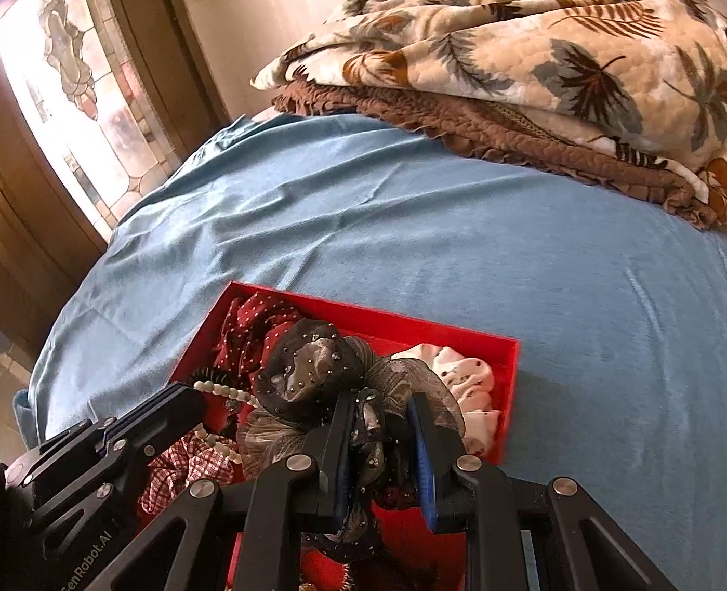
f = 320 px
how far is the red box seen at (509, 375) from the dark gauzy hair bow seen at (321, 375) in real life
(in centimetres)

12.7 centimeters

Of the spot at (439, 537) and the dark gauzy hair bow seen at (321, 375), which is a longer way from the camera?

the spot at (439, 537)

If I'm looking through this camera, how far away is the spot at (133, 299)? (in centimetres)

34.2 centimeters

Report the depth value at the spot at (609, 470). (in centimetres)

14.3 centimeters

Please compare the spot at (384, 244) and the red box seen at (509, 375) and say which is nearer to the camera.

the red box seen at (509, 375)

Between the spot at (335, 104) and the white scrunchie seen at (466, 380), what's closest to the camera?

the white scrunchie seen at (466, 380)

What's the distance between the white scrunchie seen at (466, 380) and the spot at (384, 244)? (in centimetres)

16.8 centimeters

